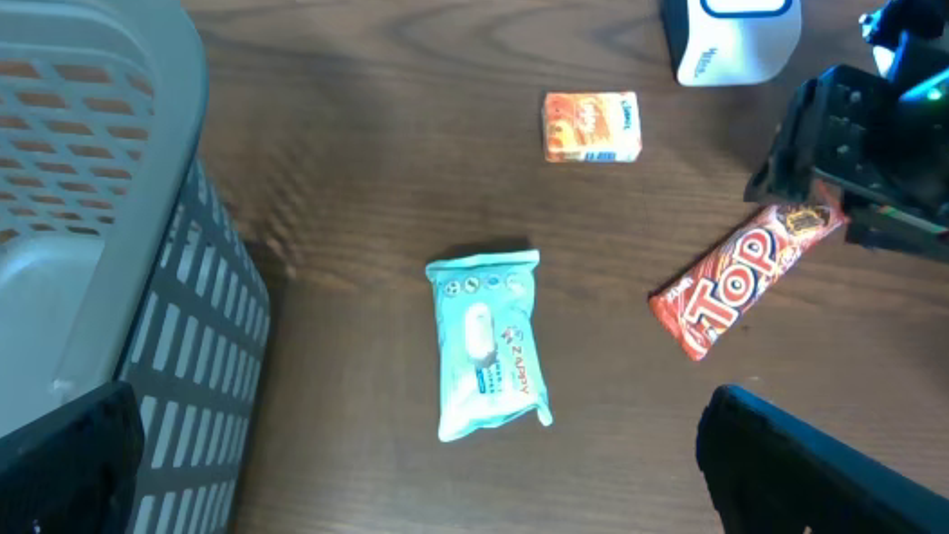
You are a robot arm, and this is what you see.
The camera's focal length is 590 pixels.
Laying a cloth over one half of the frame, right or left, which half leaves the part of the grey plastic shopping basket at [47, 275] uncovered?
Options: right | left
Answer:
right
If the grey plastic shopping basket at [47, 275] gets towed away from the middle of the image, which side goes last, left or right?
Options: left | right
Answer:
right
